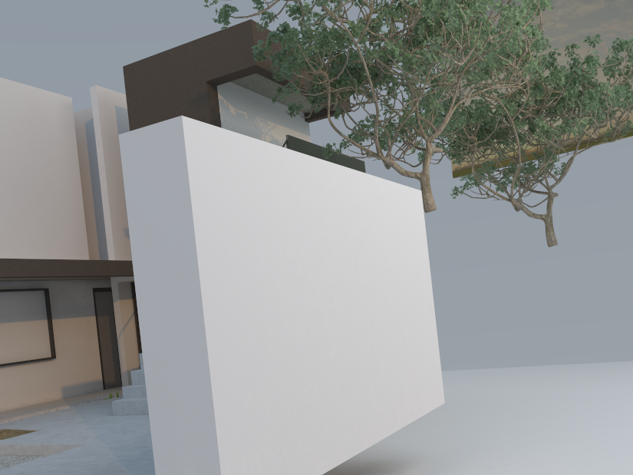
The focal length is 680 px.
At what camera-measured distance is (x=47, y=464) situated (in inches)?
218

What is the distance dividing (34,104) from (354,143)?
21.8 ft

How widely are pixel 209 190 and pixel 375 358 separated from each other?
8.33ft

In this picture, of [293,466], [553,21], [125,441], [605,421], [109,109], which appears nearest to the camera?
[293,466]

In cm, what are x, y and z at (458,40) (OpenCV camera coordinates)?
(177, -245, 889)

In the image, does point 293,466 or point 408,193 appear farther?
point 408,193

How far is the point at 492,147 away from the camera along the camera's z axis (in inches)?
596

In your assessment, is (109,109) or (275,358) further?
(109,109)

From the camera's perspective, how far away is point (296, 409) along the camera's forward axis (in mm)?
4533

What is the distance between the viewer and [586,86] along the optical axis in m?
14.6

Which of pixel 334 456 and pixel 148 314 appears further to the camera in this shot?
pixel 334 456

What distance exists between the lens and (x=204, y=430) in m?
3.75

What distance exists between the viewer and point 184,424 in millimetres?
3816

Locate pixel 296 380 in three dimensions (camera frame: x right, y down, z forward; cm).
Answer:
(-14, 98, 459)

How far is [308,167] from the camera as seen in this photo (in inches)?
206

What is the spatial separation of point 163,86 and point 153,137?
8.31 metres

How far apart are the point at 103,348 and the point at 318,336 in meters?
9.39

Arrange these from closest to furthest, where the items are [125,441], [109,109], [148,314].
[148,314] < [125,441] < [109,109]

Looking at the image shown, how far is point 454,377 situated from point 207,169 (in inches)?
469

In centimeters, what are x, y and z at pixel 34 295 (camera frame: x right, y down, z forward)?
(-503, 102, 1188)

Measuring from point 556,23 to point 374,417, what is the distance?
696 inches

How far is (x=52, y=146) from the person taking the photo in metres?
12.9

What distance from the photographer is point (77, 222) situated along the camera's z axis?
13100mm
